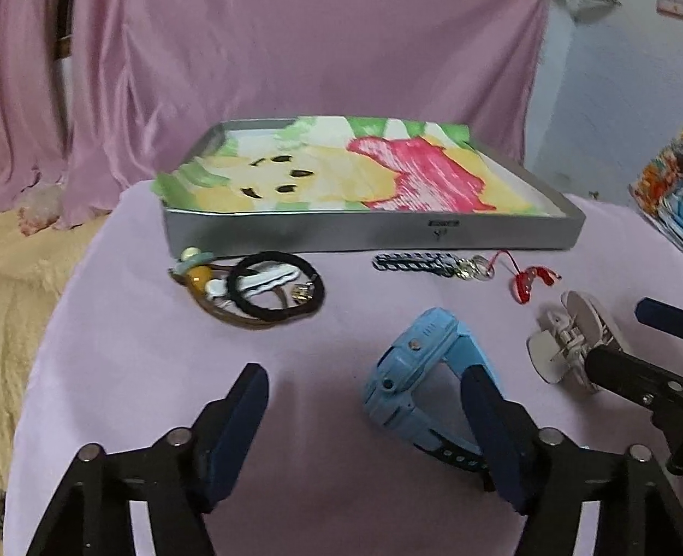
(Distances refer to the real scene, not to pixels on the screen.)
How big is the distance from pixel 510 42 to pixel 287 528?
4.306ft

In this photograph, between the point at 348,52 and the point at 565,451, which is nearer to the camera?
the point at 565,451

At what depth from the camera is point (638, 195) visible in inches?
30.75

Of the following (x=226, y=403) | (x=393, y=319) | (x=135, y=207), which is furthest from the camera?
(x=135, y=207)

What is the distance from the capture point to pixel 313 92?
2.906 feet

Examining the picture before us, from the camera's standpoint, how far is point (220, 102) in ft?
2.664

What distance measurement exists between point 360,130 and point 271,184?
0.167 metres

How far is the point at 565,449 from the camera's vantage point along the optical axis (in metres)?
0.061

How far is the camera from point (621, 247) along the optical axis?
0.305 m

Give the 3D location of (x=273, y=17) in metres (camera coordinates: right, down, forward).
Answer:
(-0.207, -0.729, 0.724)

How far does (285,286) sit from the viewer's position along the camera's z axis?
0.198 metres

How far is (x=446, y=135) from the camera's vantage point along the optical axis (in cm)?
41.9

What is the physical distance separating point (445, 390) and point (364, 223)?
11.0cm

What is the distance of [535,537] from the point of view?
4.0 centimetres

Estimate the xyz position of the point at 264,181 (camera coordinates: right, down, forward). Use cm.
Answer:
(-7.2, -8.9, 29.9)

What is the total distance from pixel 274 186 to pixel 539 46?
1258 millimetres

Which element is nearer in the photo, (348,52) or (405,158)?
(405,158)

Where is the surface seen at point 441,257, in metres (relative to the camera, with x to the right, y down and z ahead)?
(0.069, -0.014, 0.226)

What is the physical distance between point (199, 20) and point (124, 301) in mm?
909

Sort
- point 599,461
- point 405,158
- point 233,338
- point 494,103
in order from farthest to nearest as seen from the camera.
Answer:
point 494,103, point 405,158, point 233,338, point 599,461

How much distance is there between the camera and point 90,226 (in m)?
0.636

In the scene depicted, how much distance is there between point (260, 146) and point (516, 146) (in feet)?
3.750

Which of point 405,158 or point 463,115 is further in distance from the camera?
point 463,115
